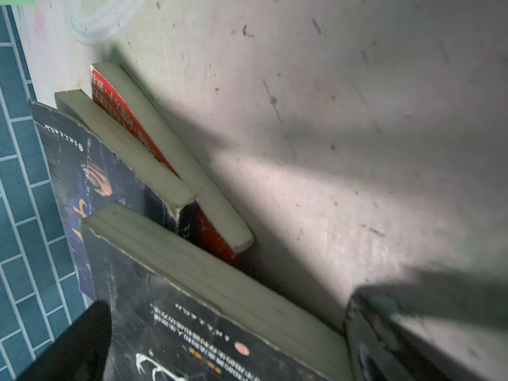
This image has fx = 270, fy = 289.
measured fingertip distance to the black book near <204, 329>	9mm
